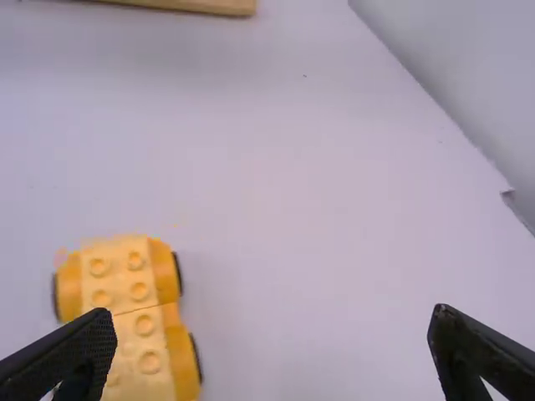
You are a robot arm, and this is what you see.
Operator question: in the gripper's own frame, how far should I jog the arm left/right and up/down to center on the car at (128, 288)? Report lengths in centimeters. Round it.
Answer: Move the gripper 7 centimetres left and 3 centimetres down.
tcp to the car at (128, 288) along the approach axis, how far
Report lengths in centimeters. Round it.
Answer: Something like 5 centimetres.
